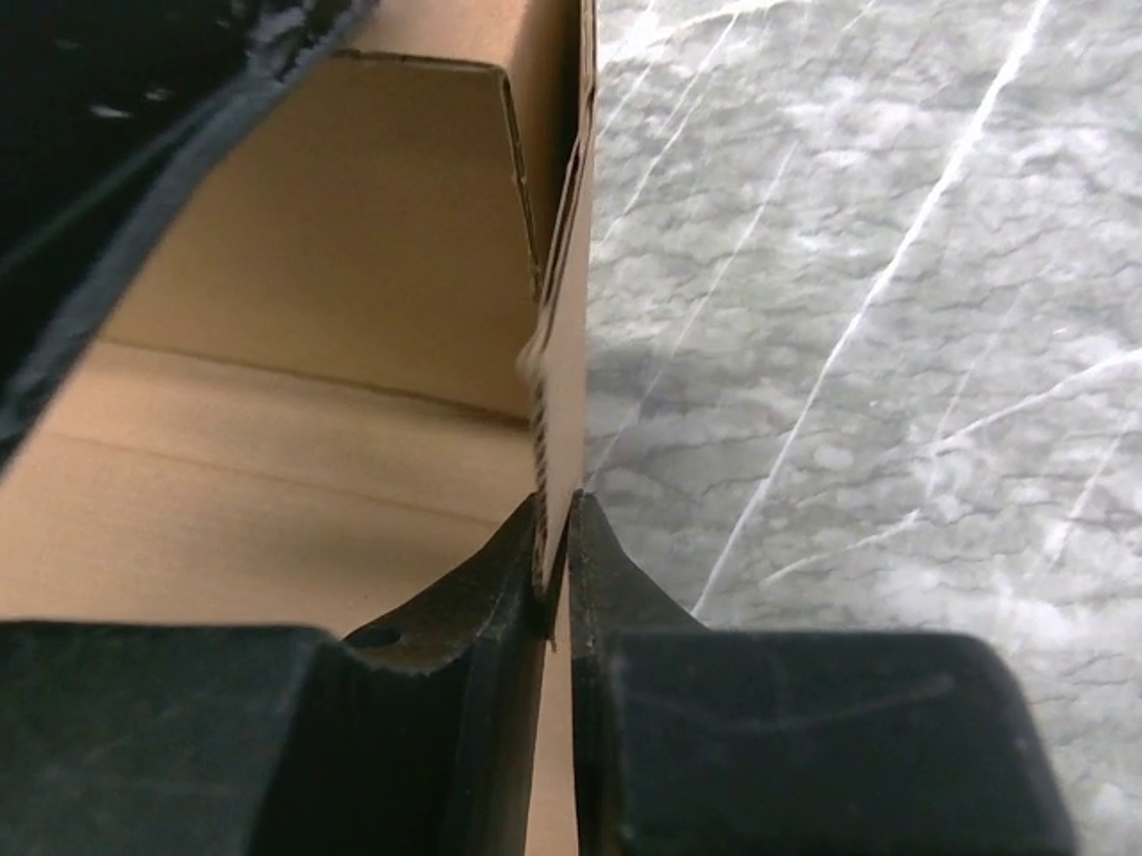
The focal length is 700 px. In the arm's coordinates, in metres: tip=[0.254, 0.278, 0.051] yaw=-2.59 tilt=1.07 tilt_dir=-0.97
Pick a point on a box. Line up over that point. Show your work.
Box: at (331, 382)
Where the gripper would land: (579, 522)
Error right in the picture: about -0.071 m
Error up in the picture: about 0.039 m
Picture right, in the arm's axes = (cos(yaw), sin(yaw)) = (cos(-2.59), sin(-2.59)) = (-0.852, -0.524)
Picture up, in the arm's axes = (-sin(yaw), cos(yaw)) = (0.524, -0.852)
Move = error right * picture right + error up * picture up = -0.071 * (-0.852, -0.524) + 0.039 * (0.524, -0.852) = (0.081, 0.004) m
New position = tip + move = (0.254, 0.278) + (0.081, 0.004) = (0.335, 0.282) m
Distance to move = sqrt(0.081^2 + 0.004^2) = 0.081 m
Lined up before the move (within 0.02 m)? 0.081 >= 0.02, so no
